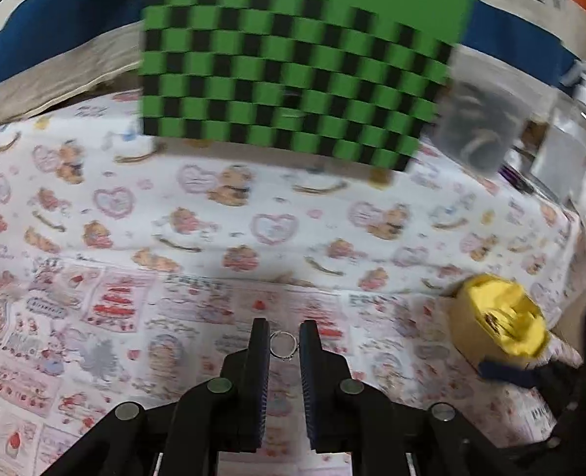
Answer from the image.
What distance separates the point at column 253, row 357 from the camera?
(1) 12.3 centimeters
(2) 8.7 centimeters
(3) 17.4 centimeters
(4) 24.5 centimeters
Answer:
(2)
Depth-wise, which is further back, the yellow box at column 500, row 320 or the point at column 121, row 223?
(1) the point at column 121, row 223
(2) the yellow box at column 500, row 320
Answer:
(2)
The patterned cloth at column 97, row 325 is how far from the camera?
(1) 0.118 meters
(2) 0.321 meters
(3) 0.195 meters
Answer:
(3)
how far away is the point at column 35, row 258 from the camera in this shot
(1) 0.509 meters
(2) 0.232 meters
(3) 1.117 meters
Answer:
(2)
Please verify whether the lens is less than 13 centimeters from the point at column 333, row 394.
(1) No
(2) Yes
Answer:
(2)
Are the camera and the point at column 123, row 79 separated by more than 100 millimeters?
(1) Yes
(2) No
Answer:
(1)
